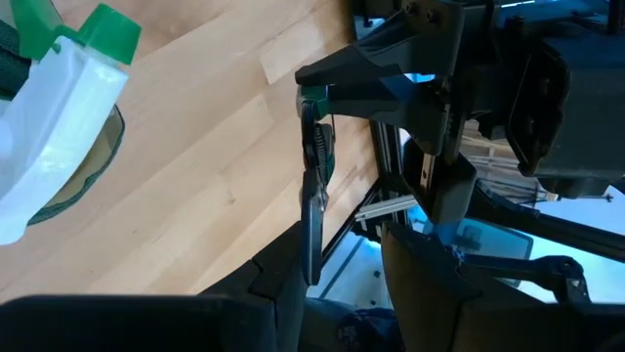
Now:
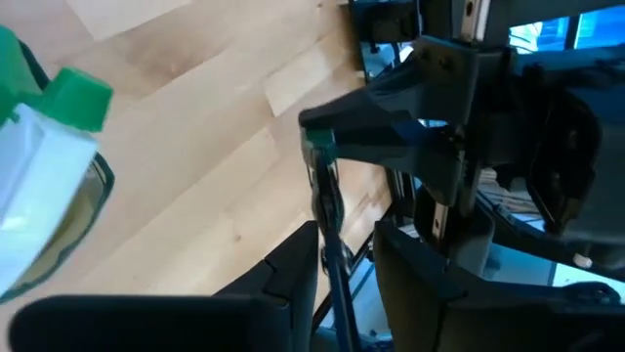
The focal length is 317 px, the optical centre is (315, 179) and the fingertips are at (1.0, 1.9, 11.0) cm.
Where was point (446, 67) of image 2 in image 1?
[434, 21]
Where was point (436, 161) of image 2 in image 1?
[423, 114]
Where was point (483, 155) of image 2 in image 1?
[468, 107]
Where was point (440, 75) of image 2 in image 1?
[428, 29]
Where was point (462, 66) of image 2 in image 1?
[449, 19]
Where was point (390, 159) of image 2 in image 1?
[381, 113]
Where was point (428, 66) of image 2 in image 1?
[416, 20]
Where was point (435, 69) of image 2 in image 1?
[423, 23]
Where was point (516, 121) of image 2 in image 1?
[497, 72]
